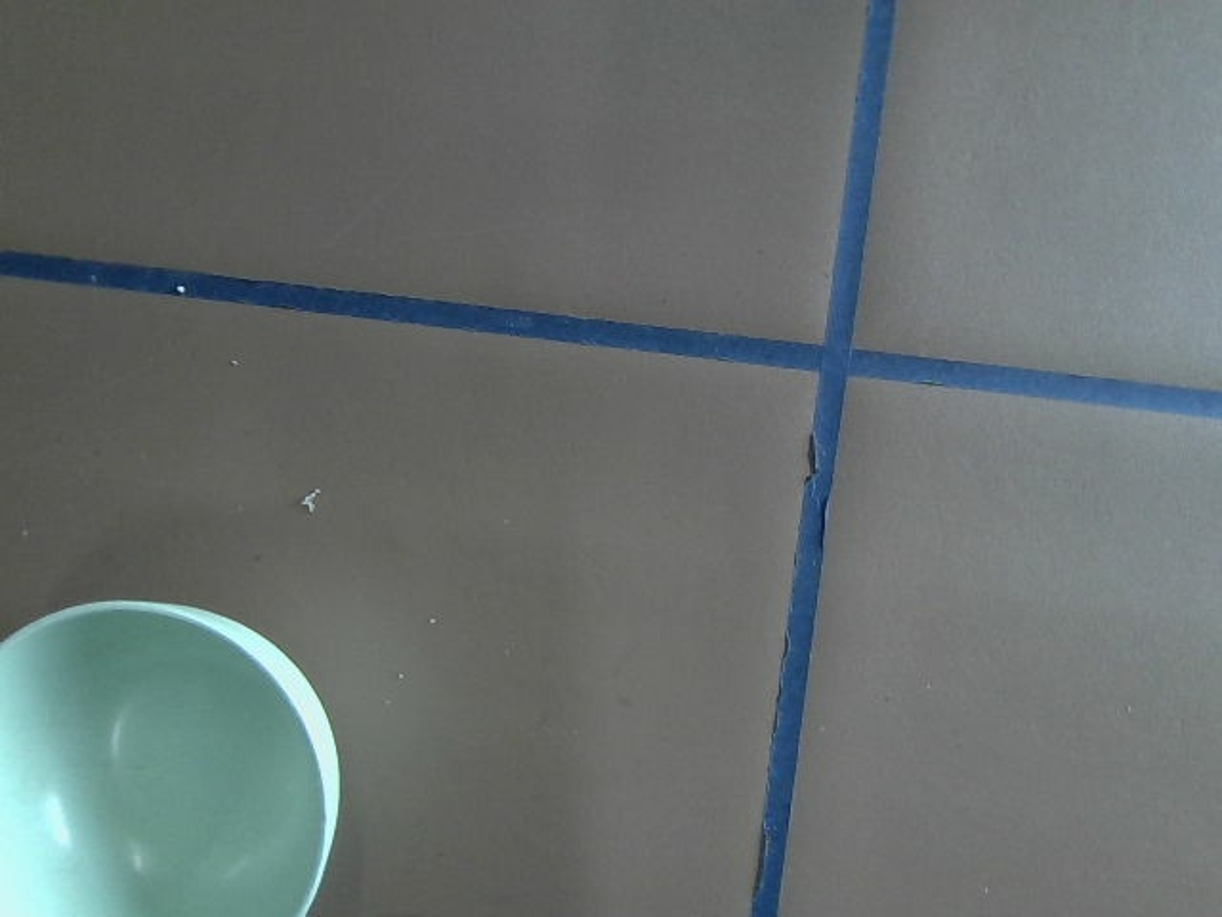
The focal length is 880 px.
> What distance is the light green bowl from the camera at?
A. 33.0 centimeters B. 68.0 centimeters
A
